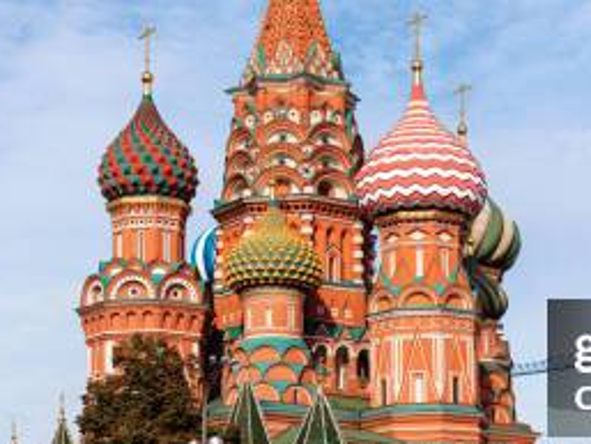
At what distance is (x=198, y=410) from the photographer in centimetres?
6524

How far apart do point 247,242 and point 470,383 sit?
11.6 metres

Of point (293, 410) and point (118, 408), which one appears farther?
point (293, 410)

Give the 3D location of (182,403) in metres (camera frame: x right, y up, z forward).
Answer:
(-3.71, -6.00, 60.62)

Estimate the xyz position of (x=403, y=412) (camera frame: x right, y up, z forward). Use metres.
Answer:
(4.52, -7.99, 76.17)

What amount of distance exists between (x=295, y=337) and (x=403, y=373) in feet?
17.6

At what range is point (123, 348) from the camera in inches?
2490

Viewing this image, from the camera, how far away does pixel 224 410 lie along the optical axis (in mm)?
78503

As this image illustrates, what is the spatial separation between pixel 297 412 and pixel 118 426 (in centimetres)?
1933

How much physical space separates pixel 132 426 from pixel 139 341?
4.38m

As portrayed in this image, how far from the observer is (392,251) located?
7835cm

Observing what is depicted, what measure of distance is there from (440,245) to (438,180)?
2910 mm

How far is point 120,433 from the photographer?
59.1 meters

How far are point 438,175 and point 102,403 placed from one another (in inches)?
913

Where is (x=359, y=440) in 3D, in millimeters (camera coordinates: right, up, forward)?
(2642, -8967, 74859)

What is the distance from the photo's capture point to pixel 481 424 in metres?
78.1

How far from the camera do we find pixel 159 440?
5917 cm

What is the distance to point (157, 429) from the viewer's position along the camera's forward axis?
59.7 m

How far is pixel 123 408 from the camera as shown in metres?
60.3

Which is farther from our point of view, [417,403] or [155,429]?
[417,403]
